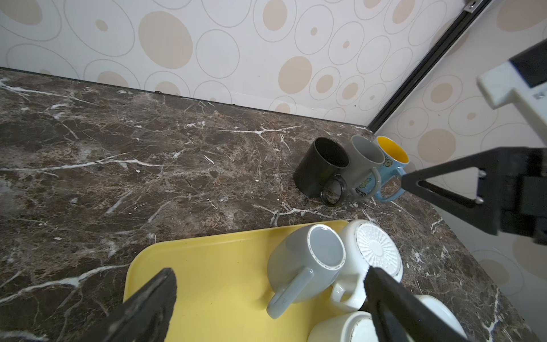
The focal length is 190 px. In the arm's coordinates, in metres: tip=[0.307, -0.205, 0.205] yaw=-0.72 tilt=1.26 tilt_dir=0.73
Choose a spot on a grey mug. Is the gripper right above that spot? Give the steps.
Grey mug: pixel (287, 266)
Going straight down, the gripper lands at: (212, 335)
Offset right in the image ~ 0.073 m
Offset up in the image ~ 0.059 m
Image right, in the arm's axes = (cos(yaw), sin(yaw)) = (cos(-0.72), sin(-0.72)) = (0.752, -0.659)
Image up, in the arm's axes = (-sin(yaw), cos(yaw)) = (0.659, 0.752)
Move = offset right * image right + offset up * image up = 0.073 * (0.752, -0.659) + 0.059 * (0.659, 0.752) = (0.094, -0.004) m
Target = tip + move = (0.307, -0.205) + (0.094, -0.004) = (0.401, -0.209) m
Length of the move = sqrt(0.094**2 + (-0.004)**2) = 0.094 m
Lined up (within 0.02 m)? 0.094 >= 0.02, so no
